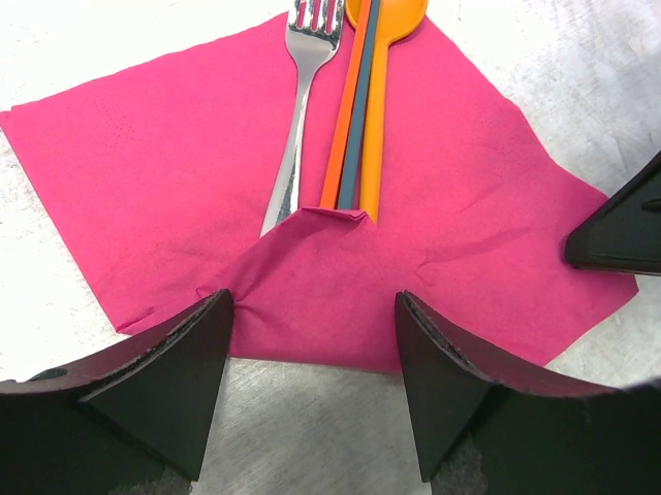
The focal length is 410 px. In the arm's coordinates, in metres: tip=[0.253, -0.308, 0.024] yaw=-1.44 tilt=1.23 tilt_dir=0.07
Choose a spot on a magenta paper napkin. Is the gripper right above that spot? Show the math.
Magenta paper napkin: pixel (156, 155)
Spot straight below the gripper: (313, 301)
Gap right in the picture ≈ -0.066 m
Gap up in the picture ≈ 0.059 m
Picture right, in the arm's axes = (cos(yaw), sin(yaw)) = (cos(-1.44), sin(-1.44)) = (0.130, -0.991)
Picture up, in the arm's axes = (-sin(yaw), cos(yaw)) = (0.991, 0.130)
Move = gap right × picture right + gap up × picture up = -0.066 × (0.130, -0.991) + 0.059 × (0.991, 0.130) = (0.050, 0.073) m
Target = tip + move = (0.253, -0.308) + (0.050, 0.073) = (0.303, -0.235) m
Distance to move = √(0.050² + 0.073²) = 0.088 m
Lined up (within 0.02 m)? 0.088 ≥ 0.02, so no
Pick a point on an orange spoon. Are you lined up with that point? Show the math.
Orange spoon: pixel (377, 103)
Spot straight below the gripper: (313, 301)
Gap right in the picture ≈ 0.026 m
Gap up in the picture ≈ 0.088 m
Picture right, in the arm's axes = (cos(yaw), sin(yaw)) = (cos(-1.44), sin(-1.44)) = (0.130, -0.991)
Picture up, in the arm's axes = (-sin(yaw), cos(yaw)) = (0.991, 0.130)
Move = gap right × picture right + gap up × picture up = 0.026 × (0.130, -0.991) + 0.088 × (0.991, 0.130) = (0.091, -0.014) m
Target = tip + move = (0.253, -0.308) + (0.091, -0.014) = (0.344, -0.322) m
Distance to move = √(0.091² + (-0.014)²) = 0.092 m
Lined up (within 0.02 m)? 0.092 ≥ 0.02, so no
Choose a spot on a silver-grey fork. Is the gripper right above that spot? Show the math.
Silver-grey fork: pixel (301, 124)
Spot straight below the gripper: (313, 301)
Gap right in the picture ≈ -0.007 m
Gap up in the picture ≈ 0.080 m
Picture right, in the arm's axes = (cos(yaw), sin(yaw)) = (cos(-1.44), sin(-1.44)) = (0.130, -0.991)
Picture up, in the arm's axes = (-sin(yaw), cos(yaw)) = (0.991, 0.130)
Move = gap right × picture right + gap up × picture up = -0.007 × (0.130, -0.991) + 0.080 × (0.991, 0.130) = (0.078, 0.017) m
Target = tip + move = (0.253, -0.308) + (0.078, 0.017) = (0.331, -0.291) m
Distance to move = √(0.078² + 0.017²) = 0.080 m
Lined up (within 0.02 m)? 0.080 ≥ 0.02, so no
